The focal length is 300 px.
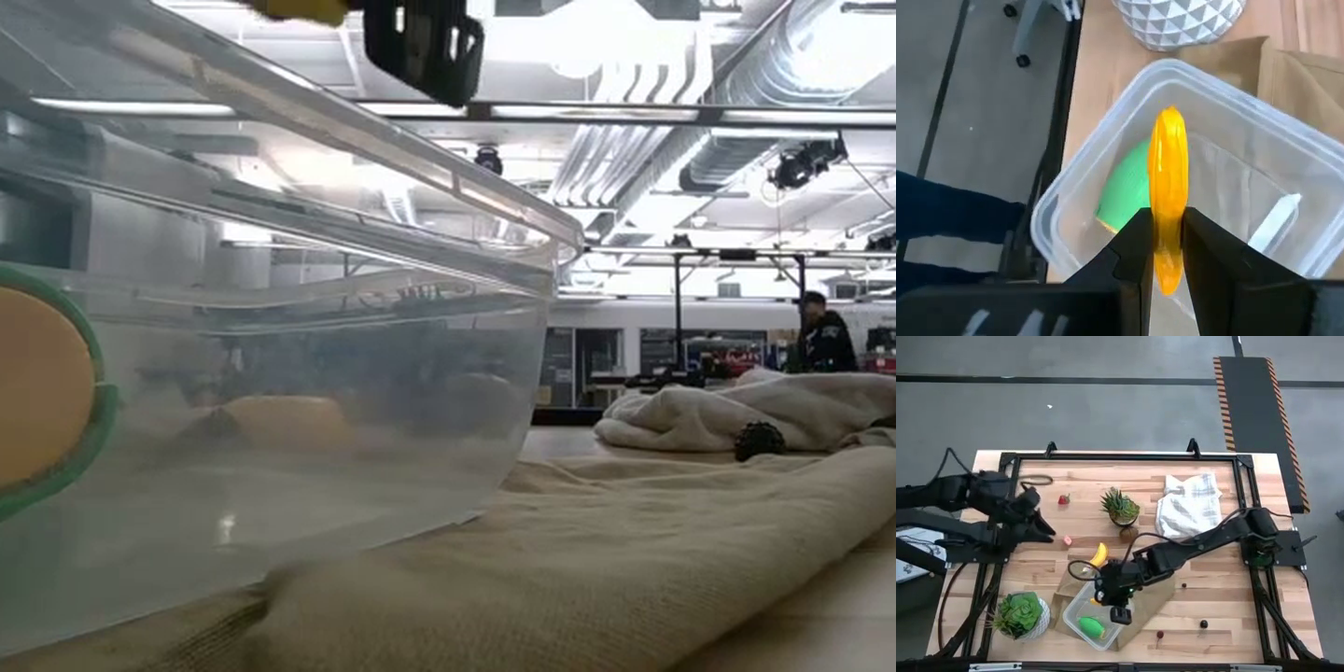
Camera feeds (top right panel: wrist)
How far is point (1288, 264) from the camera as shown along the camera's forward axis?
20.5cm

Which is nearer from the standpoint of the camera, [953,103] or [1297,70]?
[1297,70]

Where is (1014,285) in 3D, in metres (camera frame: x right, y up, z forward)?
(-0.013, -0.014, 0.037)

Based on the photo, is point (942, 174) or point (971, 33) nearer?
point (942, 174)

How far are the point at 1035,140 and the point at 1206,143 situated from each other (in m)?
1.37

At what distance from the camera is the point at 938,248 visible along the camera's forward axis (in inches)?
61.20

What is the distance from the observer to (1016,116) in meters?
1.62

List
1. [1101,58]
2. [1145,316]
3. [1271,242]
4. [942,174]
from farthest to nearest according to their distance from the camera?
[942,174]
[1101,58]
[1271,242]
[1145,316]

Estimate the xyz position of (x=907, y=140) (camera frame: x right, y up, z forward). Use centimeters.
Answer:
(-131.2, 17.0, 195.9)

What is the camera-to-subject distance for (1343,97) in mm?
209

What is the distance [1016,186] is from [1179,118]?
1.50m

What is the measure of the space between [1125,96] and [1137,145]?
0.128 feet

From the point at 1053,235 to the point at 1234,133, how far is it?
153 mm

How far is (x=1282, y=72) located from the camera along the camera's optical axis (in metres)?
0.24

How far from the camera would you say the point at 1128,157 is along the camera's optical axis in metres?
0.23

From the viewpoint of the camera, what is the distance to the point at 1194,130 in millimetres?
256

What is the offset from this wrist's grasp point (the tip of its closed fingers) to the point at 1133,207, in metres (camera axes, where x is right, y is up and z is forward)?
(-0.008, -0.010, 0.114)

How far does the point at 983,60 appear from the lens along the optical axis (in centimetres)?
185.4

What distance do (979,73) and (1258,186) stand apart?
1.95 m

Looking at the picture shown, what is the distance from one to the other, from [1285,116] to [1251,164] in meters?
0.07

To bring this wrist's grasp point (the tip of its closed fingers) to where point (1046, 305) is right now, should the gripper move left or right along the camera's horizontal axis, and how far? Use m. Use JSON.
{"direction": "left", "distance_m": 0.027}

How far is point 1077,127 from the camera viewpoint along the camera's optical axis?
322 mm

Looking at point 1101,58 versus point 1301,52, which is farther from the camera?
point 1101,58

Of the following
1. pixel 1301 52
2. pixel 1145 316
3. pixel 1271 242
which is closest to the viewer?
pixel 1145 316

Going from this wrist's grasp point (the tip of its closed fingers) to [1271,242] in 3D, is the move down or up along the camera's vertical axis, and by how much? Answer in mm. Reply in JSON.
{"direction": "down", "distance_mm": 36}

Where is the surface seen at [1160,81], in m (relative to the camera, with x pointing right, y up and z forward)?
(0.031, 0.065, 0.227)

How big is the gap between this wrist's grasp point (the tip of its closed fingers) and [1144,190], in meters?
0.12
